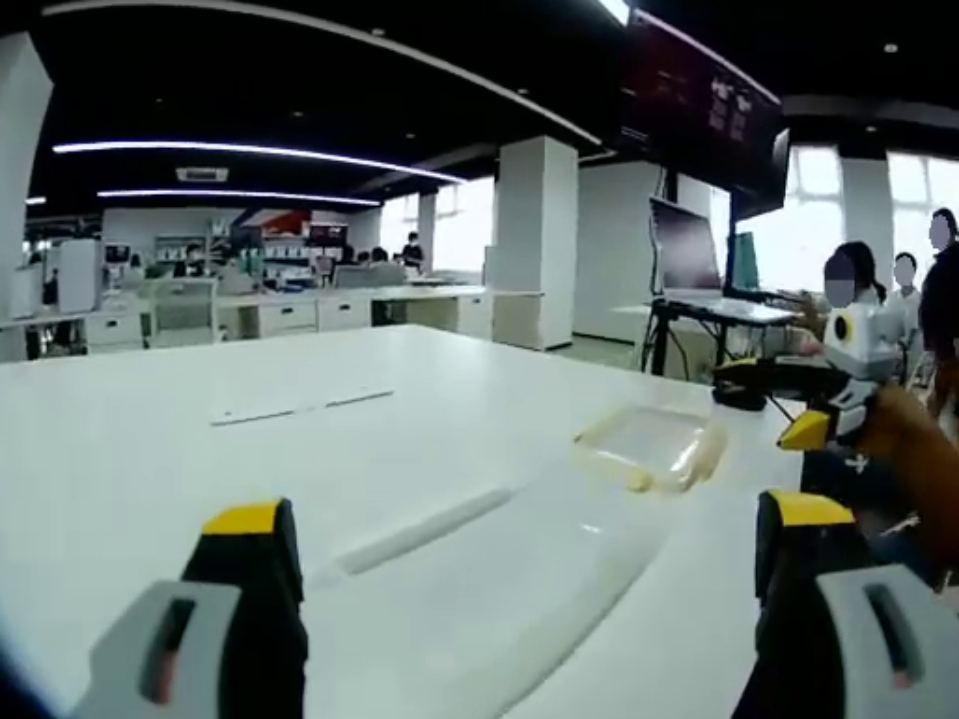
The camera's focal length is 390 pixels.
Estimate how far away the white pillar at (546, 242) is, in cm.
485.6
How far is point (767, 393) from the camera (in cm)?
36.4
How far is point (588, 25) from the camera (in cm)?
234.8
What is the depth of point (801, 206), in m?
3.583
